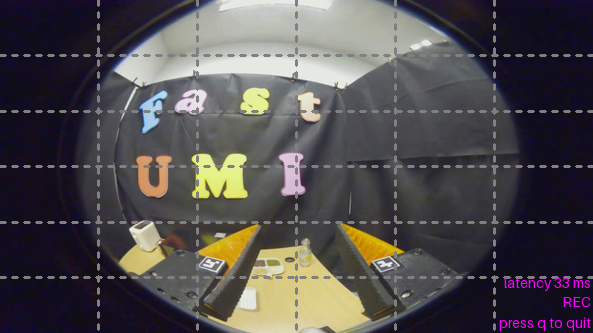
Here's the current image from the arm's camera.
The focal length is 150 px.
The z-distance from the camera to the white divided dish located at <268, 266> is 58 cm.
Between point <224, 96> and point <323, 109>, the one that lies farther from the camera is point <323, 109>.
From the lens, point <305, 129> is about 101 cm away.
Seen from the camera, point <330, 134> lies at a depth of 105 cm.
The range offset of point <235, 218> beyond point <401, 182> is 17 cm.
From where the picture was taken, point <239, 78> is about 83 cm away.
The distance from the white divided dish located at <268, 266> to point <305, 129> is 100 cm.
